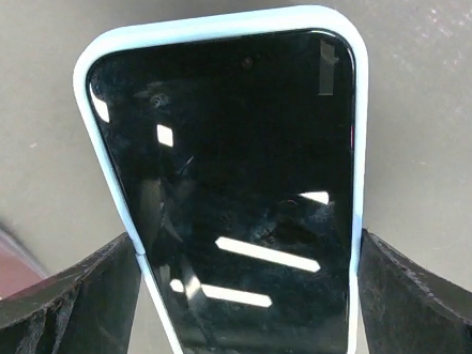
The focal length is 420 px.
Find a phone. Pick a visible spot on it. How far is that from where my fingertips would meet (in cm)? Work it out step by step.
Where the fingertips would meet: at (251, 241), depth ≈ 14.9 cm
Phone: at (225, 121), depth ≈ 11.7 cm
Ahead = object depth - fingertip depth = 11.7 - 14.9 = -3.2 cm
Right of the fingertips ≈ -0.7 cm
Down from the fingertips ≈ -3.8 cm
Total distance = √(ahead² + right² + down²) = √((-3.2)² + (-0.7)² + (-3.8)²) = 5.0 cm
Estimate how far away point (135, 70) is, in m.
0.109
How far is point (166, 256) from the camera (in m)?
0.143
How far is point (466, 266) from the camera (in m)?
0.174
